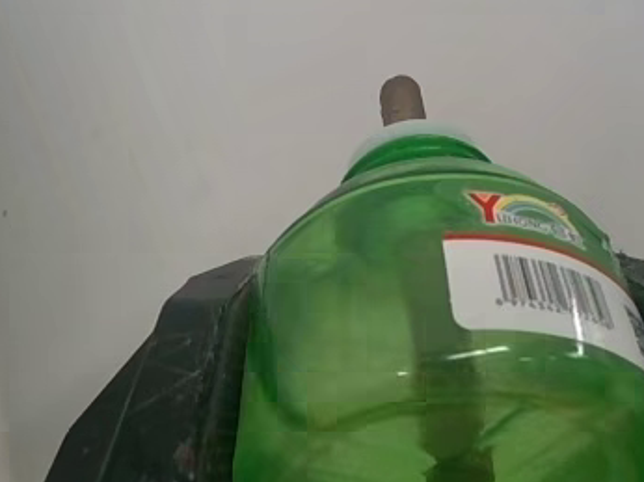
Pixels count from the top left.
pixel (335, 26) or pixel (161, 26) in front - pixel (161, 26)
pixel (239, 131) observed depth - 20.9 cm
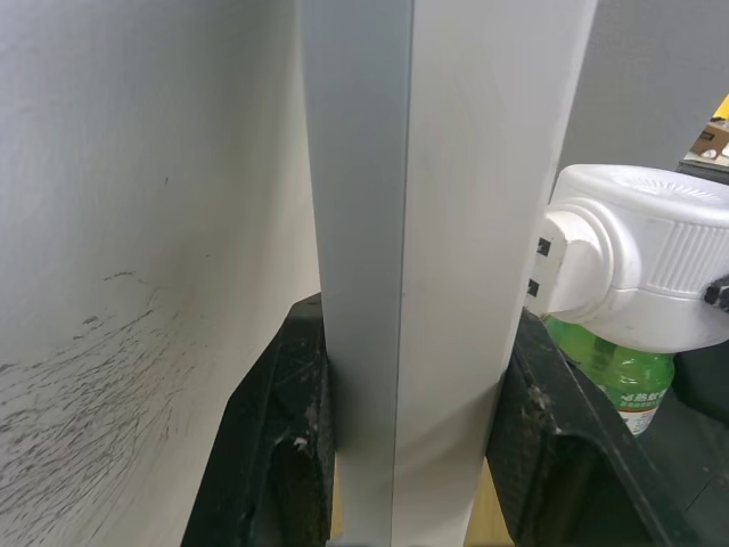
pixel (363, 378) or pixel (137, 312) in front - pixel (363, 378)
pixel (490, 380) observed depth - 6.7 cm
